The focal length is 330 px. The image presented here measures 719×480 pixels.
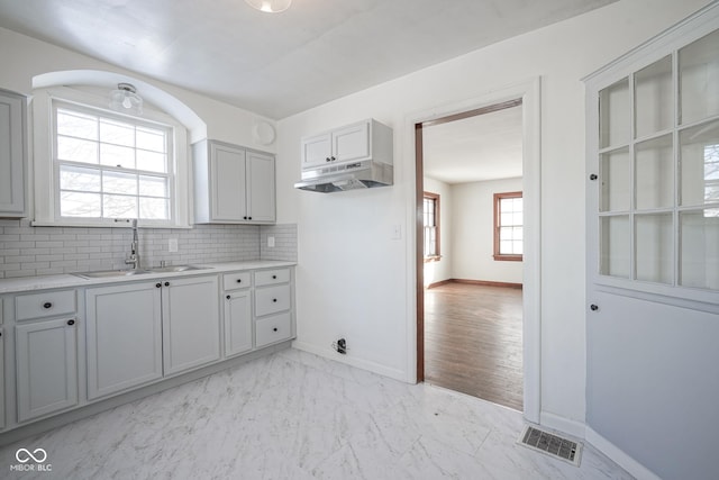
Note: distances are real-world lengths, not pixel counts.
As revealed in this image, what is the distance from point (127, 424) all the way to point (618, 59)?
370cm

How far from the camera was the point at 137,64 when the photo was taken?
104 inches

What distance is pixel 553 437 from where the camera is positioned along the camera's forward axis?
2033mm

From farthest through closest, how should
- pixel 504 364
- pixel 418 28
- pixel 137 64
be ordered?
pixel 504 364 → pixel 137 64 → pixel 418 28

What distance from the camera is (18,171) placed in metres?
2.16

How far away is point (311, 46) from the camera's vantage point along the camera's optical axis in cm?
239

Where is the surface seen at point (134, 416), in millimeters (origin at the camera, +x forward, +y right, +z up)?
(2330, -1585, -1241)

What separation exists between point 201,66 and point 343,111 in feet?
4.16

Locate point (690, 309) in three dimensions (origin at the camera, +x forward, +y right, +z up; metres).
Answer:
(1.46, 1.46, -0.31)

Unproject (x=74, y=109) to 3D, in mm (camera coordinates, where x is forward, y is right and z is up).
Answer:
(2793, -2402, 1099)

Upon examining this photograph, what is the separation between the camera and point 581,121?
2.02m

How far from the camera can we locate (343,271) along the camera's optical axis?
331 cm

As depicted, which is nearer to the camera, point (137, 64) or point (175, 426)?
point (175, 426)

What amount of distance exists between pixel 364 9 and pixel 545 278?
2025mm

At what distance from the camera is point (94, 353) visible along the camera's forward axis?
2.31 meters

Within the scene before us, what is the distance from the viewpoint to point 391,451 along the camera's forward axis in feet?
6.35

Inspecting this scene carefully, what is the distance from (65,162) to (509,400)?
4009 millimetres

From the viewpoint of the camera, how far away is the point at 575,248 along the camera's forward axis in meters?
2.06

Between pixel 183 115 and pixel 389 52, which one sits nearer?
pixel 389 52

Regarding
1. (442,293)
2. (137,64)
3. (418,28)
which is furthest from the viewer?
(442,293)

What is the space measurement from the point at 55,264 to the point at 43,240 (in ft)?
0.68

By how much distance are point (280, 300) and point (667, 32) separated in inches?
136

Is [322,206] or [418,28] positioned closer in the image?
[418,28]
